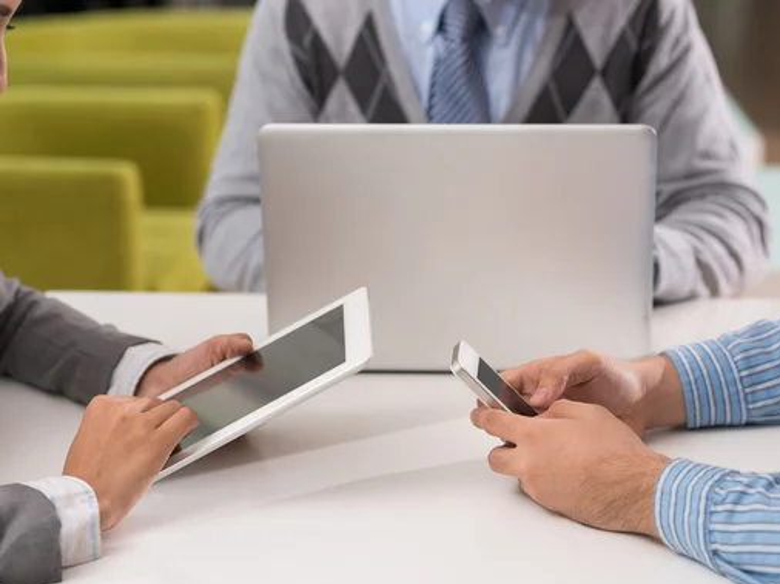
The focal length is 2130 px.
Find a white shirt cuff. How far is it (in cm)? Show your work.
Pixel: (74, 518)
Endpoints: (60, 478), (88, 560)
Apparent size = sqrt((88 - 60)^2 + (560 - 478)^2) = 87 px
Actual size ≈ 6.6 cm
Distance = focal length * actual size / apparent size = 2130 * 6.6 / 87 = 161.6 cm
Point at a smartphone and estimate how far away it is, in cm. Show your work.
Pixel: (487, 382)
Endpoints: (453, 353), (535, 416)
Apparent size = sqrt((535 - 453)^2 + (416 - 353)^2) = 103 px
Actual size ≈ 8.5 cm
Distance = focal length * actual size / apparent size = 2130 * 8.5 / 103 = 175.8 cm
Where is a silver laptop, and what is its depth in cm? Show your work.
Pixel: (464, 236)
Endpoints: (264, 218), (649, 251)
Apparent size = sqrt((649 - 264)^2 + (251 - 218)^2) = 386 px
Actual size ≈ 35.2 cm
Distance = focal length * actual size / apparent size = 2130 * 35.2 / 386 = 194.2 cm
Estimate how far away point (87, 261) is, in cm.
328.4
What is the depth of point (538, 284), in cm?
195.8
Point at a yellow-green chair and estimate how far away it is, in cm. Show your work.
Pixel: (133, 33)
Endpoints: (6, 39), (244, 30)
Apparent size = sqrt((244 - 6)^2 + (39 - 30)^2) = 238 px
Actual size ≈ 50.7 cm
Distance = focal length * actual size / apparent size = 2130 * 50.7 / 238 = 453.7 cm
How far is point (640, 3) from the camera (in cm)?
244.1
